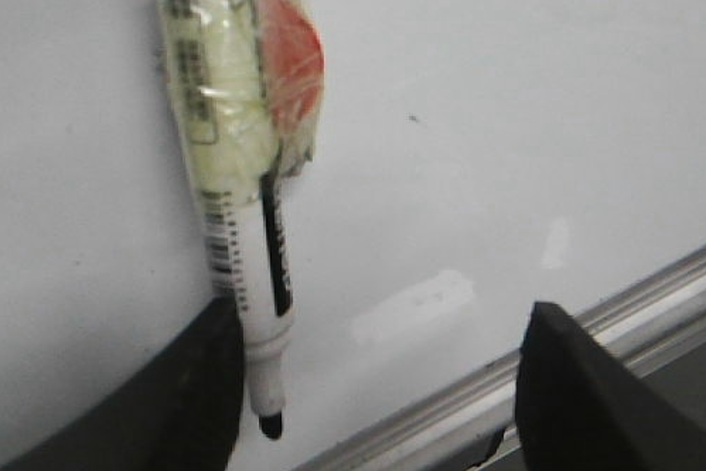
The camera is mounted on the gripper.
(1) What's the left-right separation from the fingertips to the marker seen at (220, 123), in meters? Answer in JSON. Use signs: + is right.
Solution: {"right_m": -0.026}
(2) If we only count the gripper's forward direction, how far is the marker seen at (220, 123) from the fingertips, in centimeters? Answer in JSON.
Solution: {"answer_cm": 0.9}
